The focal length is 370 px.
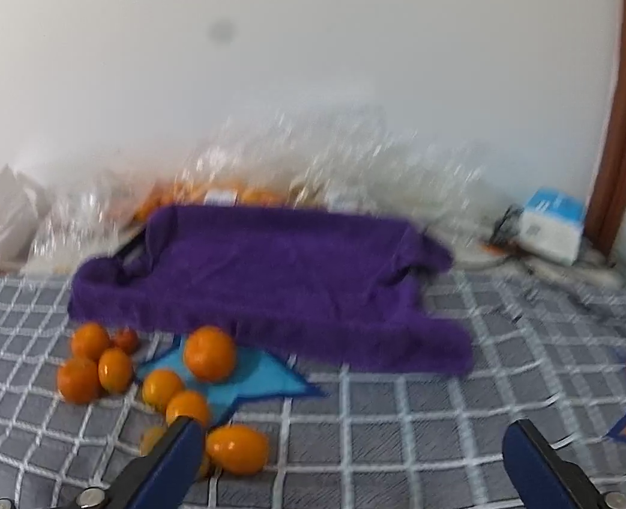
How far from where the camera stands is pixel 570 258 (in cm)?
41.5

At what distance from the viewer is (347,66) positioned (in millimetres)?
512

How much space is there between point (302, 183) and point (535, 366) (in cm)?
38.5

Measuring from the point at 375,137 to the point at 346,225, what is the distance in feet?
0.522

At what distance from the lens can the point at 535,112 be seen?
1.631 feet

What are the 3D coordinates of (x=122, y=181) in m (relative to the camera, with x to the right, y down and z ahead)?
(-0.298, -0.124, 0.521)

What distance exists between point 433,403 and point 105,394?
264mm

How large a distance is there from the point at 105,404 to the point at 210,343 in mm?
107

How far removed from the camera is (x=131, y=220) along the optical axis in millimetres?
488

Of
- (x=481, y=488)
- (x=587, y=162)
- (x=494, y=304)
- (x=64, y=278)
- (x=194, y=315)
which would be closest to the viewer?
(x=481, y=488)

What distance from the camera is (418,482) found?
7.53 inches

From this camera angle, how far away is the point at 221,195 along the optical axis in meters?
0.516

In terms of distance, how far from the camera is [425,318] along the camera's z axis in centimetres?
27.4

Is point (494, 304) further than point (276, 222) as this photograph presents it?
No

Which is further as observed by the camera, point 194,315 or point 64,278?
point 64,278

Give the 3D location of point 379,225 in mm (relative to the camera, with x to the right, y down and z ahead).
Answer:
(78, -35, 436)

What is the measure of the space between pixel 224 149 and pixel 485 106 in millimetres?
406

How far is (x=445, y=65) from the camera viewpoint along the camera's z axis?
0.491 metres

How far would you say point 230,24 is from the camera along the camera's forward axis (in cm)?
49.1

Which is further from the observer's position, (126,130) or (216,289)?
(126,130)

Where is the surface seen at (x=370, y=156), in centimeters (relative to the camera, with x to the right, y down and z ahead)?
(7.8, -13.9, 50.6)

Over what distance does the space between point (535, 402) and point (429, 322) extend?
0.354 feet

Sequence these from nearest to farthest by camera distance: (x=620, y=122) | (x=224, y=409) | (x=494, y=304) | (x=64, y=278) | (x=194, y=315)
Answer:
1. (x=224, y=409)
2. (x=194, y=315)
3. (x=494, y=304)
4. (x=64, y=278)
5. (x=620, y=122)
